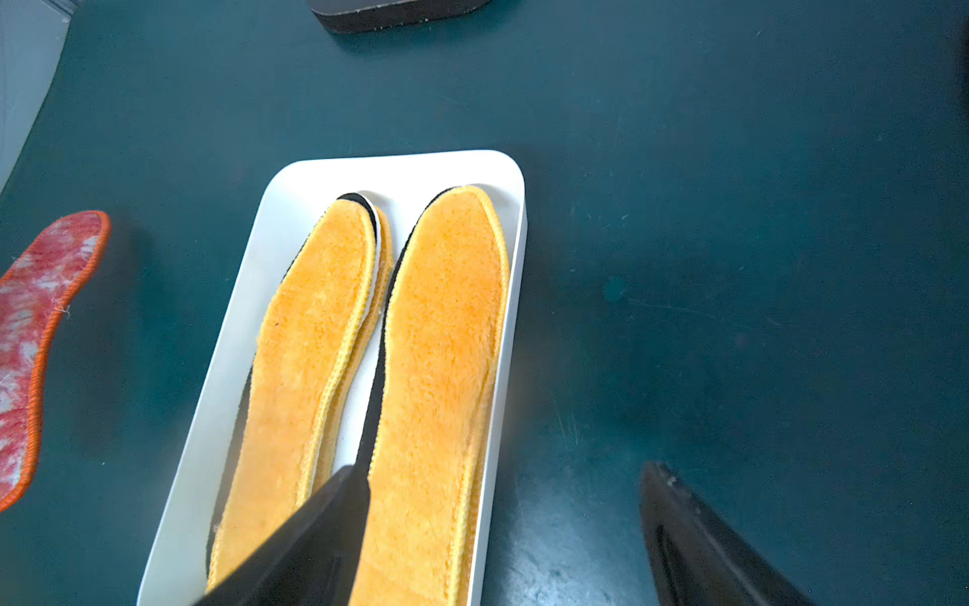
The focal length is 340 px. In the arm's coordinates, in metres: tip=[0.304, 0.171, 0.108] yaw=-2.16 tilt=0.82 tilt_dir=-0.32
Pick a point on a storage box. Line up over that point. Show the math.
Storage box: at (401, 182)
Going straight down, the gripper lands at: (547, 458)
Error right in the image ≈ -0.093 m
Error up in the image ≈ 0.166 m
Image right, in the arm's axes = (cos(yaw), sin(yaw)) = (cos(-2.16), sin(-2.16)) = (-0.556, -0.831)
Image up, in the arm's axes = (-sin(yaw), cos(yaw)) = (0.831, -0.556)
Move = error right × image right + error up × image up = -0.093 × (-0.556, -0.831) + 0.166 × (0.831, -0.556) = (0.190, -0.015) m
Target = tip + move = (0.304, 0.171) + (0.190, -0.015) = (0.494, 0.156) m
Distance to move = √(0.190² + (-0.015)²) = 0.191 m
Lined up before the move (within 0.02 m)? 0.191 ≥ 0.02, so no
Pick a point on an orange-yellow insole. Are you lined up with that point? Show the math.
Orange-yellow insole: at (445, 308)
Going straight down, the gripper lands at: (547, 458)
Error right in the image ≈ -0.051 m
Error up in the image ≈ 0.074 m
Image right, in the arm's axes = (cos(yaw), sin(yaw)) = (cos(-2.16), sin(-2.16)) = (-0.556, -0.831)
Image up, in the arm's axes = (-sin(yaw), cos(yaw)) = (0.831, -0.556)
Move = error right × image right + error up × image up = -0.051 × (-0.556, -0.831) + 0.074 × (0.831, -0.556) = (0.090, 0.001) m
Target = tip + move = (0.304, 0.171) + (0.090, 0.001) = (0.394, 0.172) m
Distance to move = √(0.090² + 0.001²) = 0.090 m
Lined up (within 0.02 m)? 0.090 ≥ 0.02, so no
